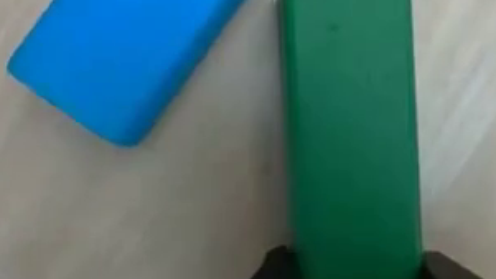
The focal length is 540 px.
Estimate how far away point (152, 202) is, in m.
0.103
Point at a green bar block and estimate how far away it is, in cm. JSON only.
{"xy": [345, 9], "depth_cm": 9.5}
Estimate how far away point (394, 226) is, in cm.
9.7
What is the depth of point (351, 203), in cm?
9.6
